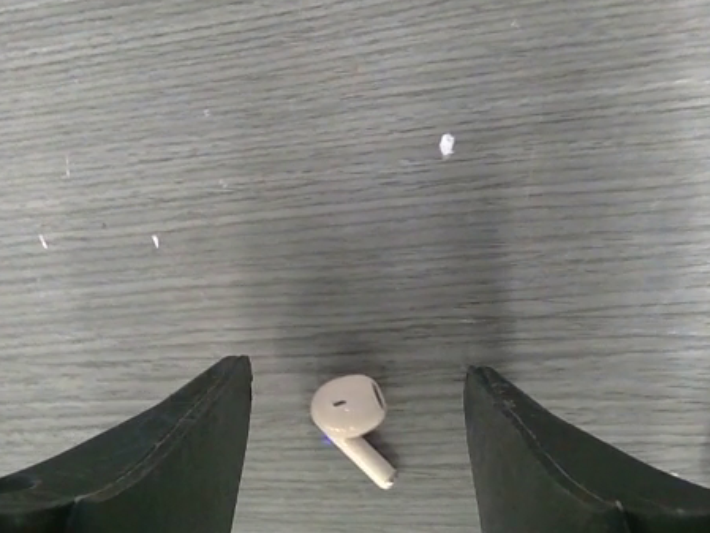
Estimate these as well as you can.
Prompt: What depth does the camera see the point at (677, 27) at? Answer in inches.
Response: 5.3 inches

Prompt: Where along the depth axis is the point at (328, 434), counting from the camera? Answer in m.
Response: 0.150 meters

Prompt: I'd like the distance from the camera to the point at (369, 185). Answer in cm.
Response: 15.3 centimeters

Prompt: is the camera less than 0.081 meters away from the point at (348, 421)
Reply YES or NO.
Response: NO

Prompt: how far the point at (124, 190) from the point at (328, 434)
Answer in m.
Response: 0.084 meters

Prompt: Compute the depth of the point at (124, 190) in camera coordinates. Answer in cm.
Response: 16.7 centimeters

